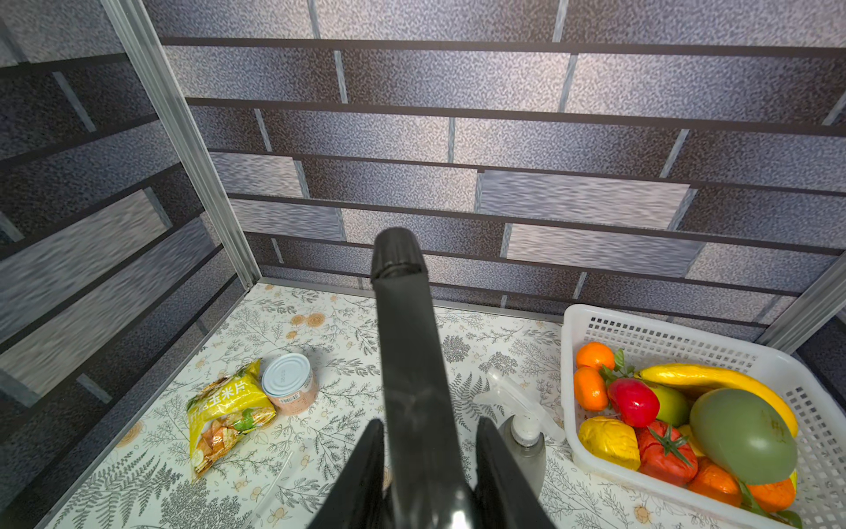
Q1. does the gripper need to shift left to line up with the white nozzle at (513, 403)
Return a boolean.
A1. false

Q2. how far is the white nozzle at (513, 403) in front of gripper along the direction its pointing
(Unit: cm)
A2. Approximately 15.9 cm.

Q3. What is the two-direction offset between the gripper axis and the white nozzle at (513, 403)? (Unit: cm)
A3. Right 9.0 cm / down 17.3 cm.

